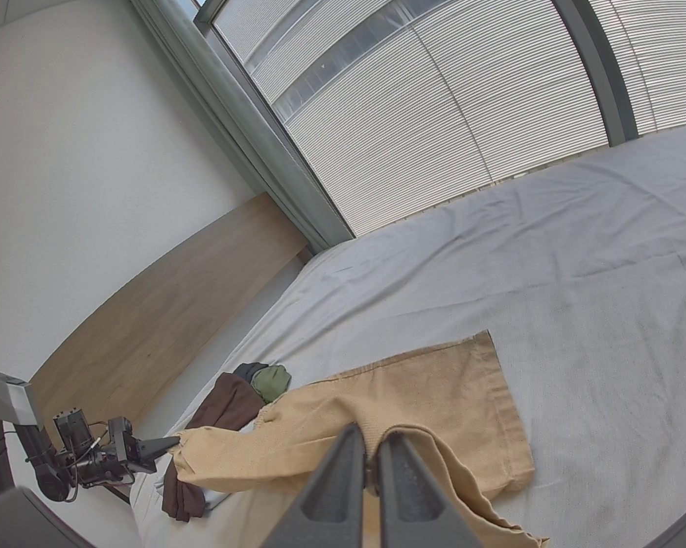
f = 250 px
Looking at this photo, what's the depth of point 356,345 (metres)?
0.544 m.
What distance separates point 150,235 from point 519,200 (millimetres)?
1402 mm.
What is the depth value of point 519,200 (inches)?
25.0 in.
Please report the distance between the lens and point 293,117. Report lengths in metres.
1.238 m.
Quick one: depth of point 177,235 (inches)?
41.8 in.
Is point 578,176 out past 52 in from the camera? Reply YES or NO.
NO.
